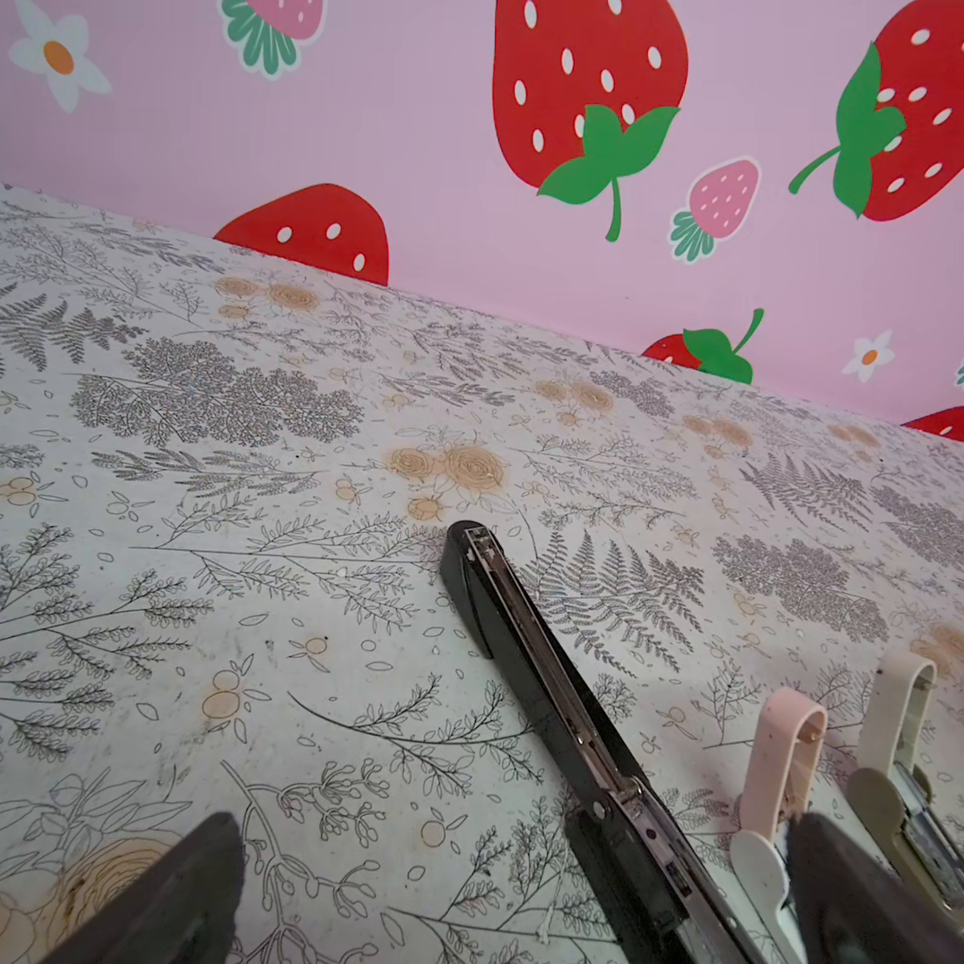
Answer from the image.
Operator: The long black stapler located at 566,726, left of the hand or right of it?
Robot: My answer: right.
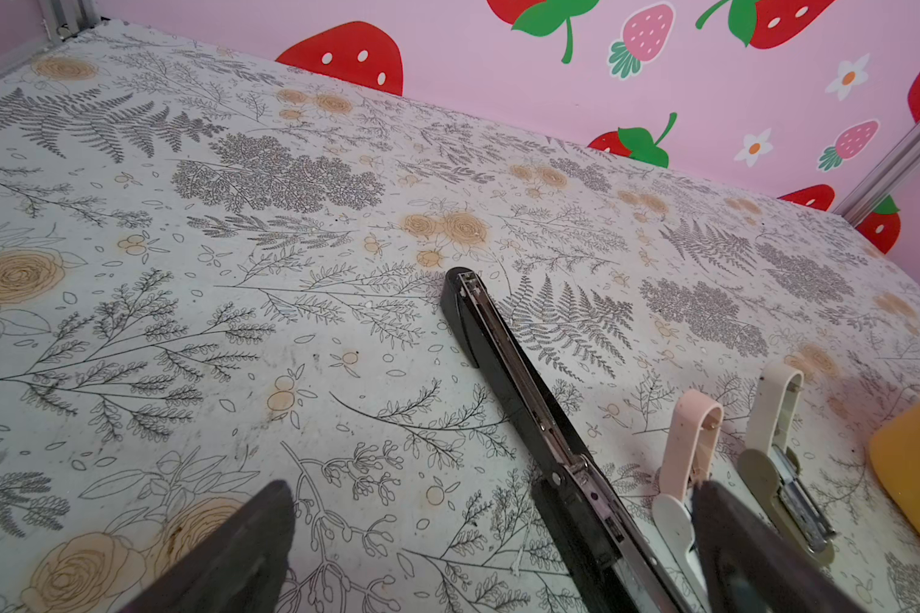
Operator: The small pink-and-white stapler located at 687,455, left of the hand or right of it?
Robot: My answer: right.
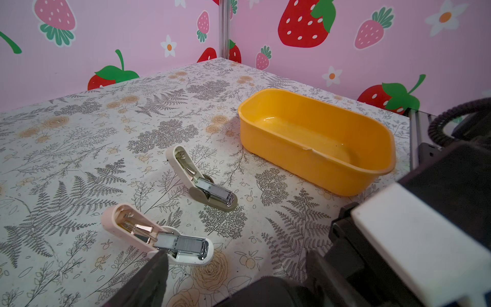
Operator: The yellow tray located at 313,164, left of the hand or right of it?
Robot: My answer: right.
